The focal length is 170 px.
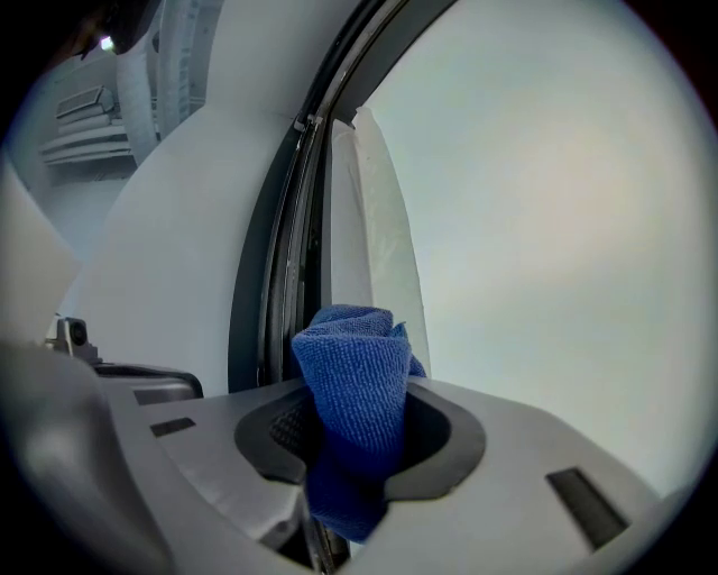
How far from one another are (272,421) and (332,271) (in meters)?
0.119

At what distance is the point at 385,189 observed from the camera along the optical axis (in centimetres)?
15.6

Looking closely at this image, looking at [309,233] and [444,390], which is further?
[309,233]

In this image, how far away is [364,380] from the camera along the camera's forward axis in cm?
6.5

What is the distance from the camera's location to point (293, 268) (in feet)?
0.447

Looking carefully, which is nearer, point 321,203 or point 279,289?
point 279,289

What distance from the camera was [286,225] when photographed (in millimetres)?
146

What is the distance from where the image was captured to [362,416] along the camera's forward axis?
6.3 centimetres

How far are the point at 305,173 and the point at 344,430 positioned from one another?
9.24 inches

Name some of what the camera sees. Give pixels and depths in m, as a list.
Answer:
- cloth (353, 388): 0.064 m

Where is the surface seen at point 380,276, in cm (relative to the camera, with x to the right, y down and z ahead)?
(1.8, -0.9, 15.0)

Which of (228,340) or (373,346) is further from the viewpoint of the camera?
(228,340)

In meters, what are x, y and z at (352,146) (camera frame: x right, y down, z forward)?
(-0.012, -0.224, 0.225)

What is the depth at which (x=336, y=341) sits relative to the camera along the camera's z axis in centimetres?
6.8

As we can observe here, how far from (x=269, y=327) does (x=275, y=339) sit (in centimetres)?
1.0

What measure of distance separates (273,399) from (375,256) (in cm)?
13.7

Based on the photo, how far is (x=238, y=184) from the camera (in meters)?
0.202

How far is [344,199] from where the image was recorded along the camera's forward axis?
18.1 centimetres
